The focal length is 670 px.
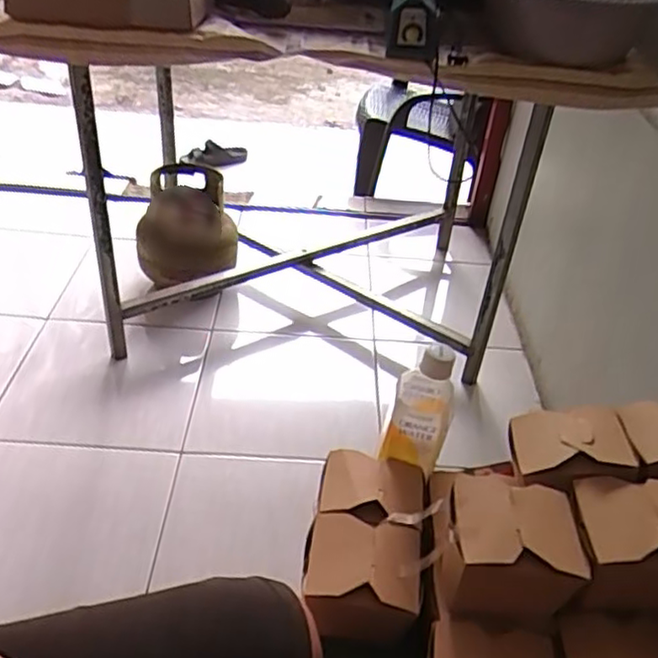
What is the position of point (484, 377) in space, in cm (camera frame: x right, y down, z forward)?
(37.4, 11.6, 161.9)

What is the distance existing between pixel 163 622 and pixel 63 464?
961mm

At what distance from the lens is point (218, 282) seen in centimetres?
164.9

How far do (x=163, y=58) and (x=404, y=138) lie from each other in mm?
1309

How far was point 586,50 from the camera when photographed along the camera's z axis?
3.301ft

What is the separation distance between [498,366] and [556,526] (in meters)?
1.154

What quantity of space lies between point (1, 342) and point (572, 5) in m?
1.419

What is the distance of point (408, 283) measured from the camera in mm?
2051

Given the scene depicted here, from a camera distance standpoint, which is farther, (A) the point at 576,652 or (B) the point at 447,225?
(B) the point at 447,225

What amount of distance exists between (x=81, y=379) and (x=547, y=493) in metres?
1.239

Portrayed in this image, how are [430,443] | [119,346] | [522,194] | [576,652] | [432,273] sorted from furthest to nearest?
1. [432,273]
2. [119,346]
3. [522,194]
4. [430,443]
5. [576,652]

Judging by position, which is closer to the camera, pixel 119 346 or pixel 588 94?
pixel 588 94

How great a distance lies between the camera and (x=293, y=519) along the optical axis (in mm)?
1313

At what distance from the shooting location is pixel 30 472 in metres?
1.346

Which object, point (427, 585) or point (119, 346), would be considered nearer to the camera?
point (427, 585)

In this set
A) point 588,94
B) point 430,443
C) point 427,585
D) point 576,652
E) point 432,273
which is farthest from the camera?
point 432,273

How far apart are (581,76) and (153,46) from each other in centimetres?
66.5

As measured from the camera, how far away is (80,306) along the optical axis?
1.682 meters

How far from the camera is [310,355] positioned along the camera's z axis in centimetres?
184.5

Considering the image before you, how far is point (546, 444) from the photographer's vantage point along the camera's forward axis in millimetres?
603

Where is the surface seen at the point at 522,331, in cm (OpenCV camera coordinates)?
(53.4, 0.8, 185.1)

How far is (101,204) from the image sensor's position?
134.8 centimetres

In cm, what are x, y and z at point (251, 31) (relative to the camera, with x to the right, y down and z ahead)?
(-12.5, -47.8, 107.9)
